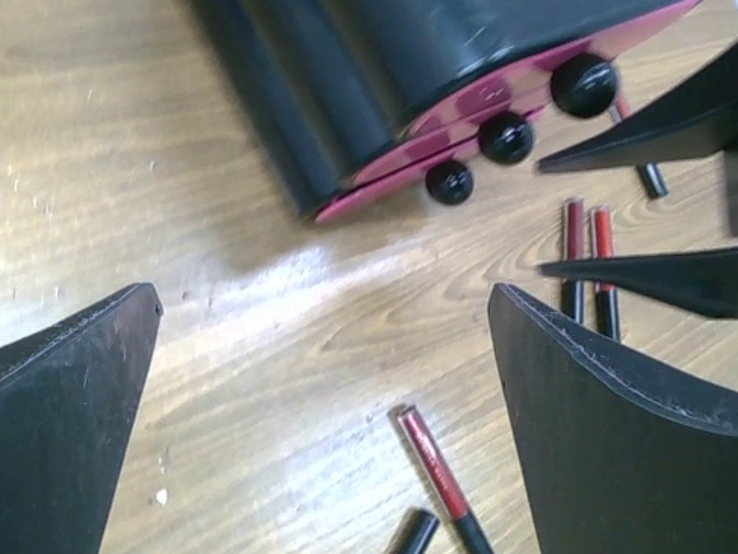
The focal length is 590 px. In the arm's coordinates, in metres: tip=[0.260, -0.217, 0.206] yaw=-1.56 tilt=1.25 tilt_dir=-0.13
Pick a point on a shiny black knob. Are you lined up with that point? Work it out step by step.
Shiny black knob: at (587, 80)
Going straight down, the gripper lands at: (196, 374)
Gap right in the image ~ 0.129 m
Gap up in the image ~ 0.113 m
Image right, in the arm's axes = (cos(yaw), sin(yaw)) = (cos(-1.56), sin(-1.56)) = (0.011, -1.000)
Image up, in the arm's axes = (-sin(yaw), cos(yaw)) = (1.000, 0.011)
Move = gap right * image right + gap up * image up = 0.129 * (0.011, -1.000) + 0.113 * (1.000, 0.011) = (0.114, -0.128) m
Goal = tip + move = (0.260, -0.217) + (0.114, -0.128) = (0.374, -0.345) m
Distance to move = sqrt(0.114**2 + (-0.128)**2) = 0.171 m
Lined up (within 0.02 m)? 0.171 >= 0.02, so no
